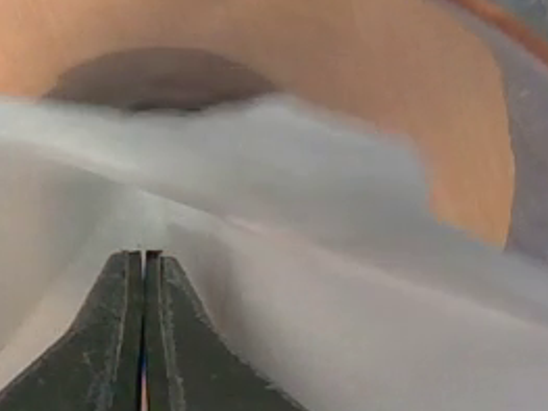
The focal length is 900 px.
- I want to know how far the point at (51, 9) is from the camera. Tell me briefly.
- I'd say 13.5 cm.
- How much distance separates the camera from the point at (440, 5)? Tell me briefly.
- I'd estimate 14.1 cm.
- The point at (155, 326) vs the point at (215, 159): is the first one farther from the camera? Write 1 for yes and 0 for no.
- 0
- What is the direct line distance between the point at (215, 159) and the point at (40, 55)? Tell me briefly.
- Close to 3.2 cm.
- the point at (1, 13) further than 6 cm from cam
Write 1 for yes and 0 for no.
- 1
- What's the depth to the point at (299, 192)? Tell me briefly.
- Somewhere near 14.1 cm.
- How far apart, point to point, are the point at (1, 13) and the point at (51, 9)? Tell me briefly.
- About 0.8 cm, straight-line.
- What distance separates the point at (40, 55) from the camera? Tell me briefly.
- Maybe 13.8 cm.
